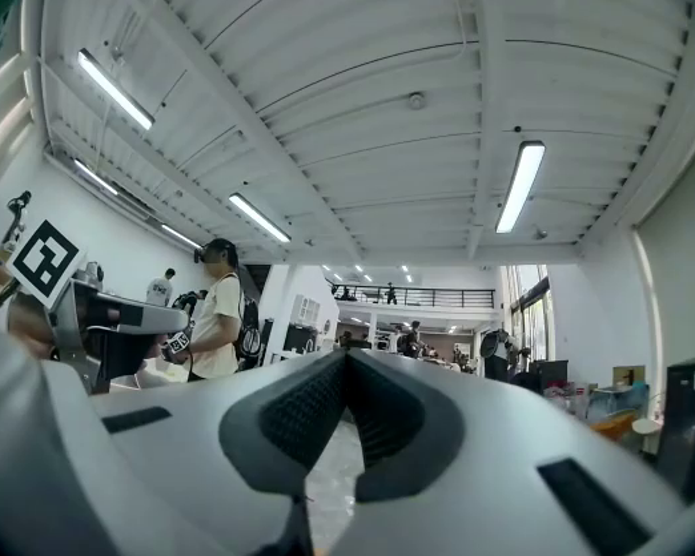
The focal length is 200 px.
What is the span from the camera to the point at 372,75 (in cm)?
100.2

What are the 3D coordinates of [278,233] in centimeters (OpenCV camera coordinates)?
(-110.0, -69.8, 305.0)

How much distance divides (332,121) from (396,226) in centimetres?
181.6

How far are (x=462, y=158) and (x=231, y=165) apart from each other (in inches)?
107.39

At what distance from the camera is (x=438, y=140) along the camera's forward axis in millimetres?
1427

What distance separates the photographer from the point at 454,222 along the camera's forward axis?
252.5cm

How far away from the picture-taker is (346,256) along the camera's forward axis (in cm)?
394.9

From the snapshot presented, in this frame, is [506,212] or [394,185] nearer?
[506,212]

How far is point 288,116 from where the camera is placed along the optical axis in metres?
1.43

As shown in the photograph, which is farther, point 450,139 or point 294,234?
point 294,234

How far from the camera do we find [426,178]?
1.90 metres

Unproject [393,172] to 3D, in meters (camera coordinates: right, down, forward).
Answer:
(0.492, -1.113, 1.911)

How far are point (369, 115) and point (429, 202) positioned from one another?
1.32m

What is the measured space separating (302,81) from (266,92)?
0.36 metres

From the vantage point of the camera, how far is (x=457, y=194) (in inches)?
79.64

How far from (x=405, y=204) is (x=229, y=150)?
7.483ft

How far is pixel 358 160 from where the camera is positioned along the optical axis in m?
1.84

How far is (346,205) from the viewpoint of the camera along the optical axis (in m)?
2.63

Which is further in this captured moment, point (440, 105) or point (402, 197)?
point (402, 197)

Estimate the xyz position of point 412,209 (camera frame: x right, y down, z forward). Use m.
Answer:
(0.848, -0.883, 2.444)

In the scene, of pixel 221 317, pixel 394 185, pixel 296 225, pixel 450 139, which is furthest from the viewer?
pixel 296 225

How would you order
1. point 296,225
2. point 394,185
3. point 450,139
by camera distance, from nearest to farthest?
point 450,139 → point 394,185 → point 296,225

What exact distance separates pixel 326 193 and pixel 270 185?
79.2 centimetres
